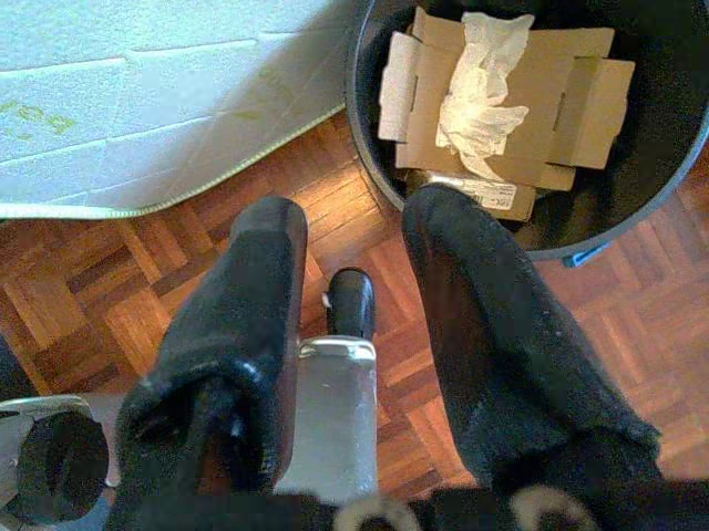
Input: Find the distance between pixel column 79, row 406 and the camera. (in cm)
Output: Around 36.1 centimeters.
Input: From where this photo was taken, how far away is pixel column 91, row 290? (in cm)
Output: Around 69.9 centimeters.
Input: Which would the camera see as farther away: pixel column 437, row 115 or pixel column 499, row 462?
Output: Pixel column 437, row 115.
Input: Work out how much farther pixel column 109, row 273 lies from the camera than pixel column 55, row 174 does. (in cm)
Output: Around 30.7 centimeters.
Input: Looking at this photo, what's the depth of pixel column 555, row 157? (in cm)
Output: Around 45.3 centimeters.
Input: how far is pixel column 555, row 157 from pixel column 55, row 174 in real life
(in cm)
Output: Around 46.8 centimeters.
